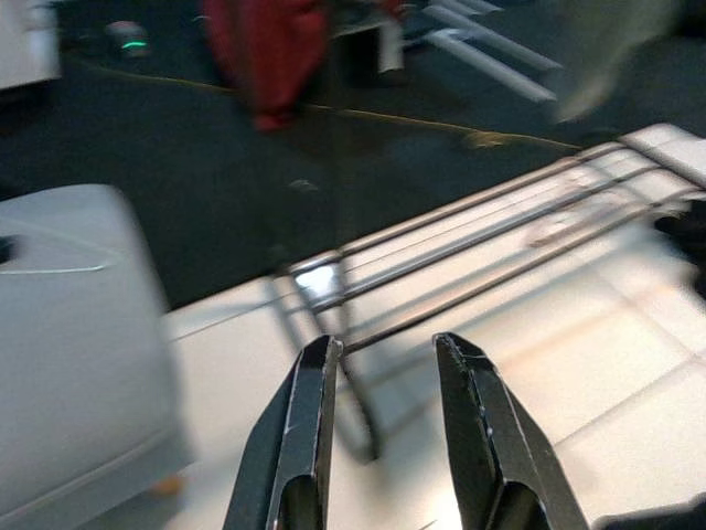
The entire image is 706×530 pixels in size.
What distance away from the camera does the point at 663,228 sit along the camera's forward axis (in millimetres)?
1106

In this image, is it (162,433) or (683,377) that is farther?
(683,377)

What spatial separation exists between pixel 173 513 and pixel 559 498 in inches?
33.31

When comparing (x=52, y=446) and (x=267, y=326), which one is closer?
(x=52, y=446)

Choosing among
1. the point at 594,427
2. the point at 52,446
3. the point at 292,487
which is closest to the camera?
the point at 292,487

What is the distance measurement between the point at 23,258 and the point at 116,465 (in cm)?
35.3

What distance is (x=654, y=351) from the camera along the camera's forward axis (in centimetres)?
93.8

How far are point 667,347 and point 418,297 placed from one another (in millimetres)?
533

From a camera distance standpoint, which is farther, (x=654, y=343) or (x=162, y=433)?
(x=654, y=343)

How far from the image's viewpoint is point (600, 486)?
2.534 feet

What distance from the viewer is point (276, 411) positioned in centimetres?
8.2

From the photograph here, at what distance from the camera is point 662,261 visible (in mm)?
1103

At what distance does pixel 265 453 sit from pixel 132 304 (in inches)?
24.52

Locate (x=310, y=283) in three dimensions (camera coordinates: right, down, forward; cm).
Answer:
(-11.5, 3.9, 104.3)

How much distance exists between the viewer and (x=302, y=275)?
1.060m

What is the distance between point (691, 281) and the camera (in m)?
1.042

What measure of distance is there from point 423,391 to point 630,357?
0.446 metres

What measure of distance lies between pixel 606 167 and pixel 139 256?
1274 mm

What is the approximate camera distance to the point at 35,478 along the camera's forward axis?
1.583 feet

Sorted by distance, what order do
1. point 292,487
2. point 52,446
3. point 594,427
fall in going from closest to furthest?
point 292,487
point 52,446
point 594,427

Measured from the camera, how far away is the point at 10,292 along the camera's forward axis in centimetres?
62.0

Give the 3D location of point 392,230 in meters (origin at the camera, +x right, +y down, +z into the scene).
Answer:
(0.083, -0.093, 1.155)

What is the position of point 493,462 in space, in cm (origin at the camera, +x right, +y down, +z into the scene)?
(2.2, 3.2, 7.2)
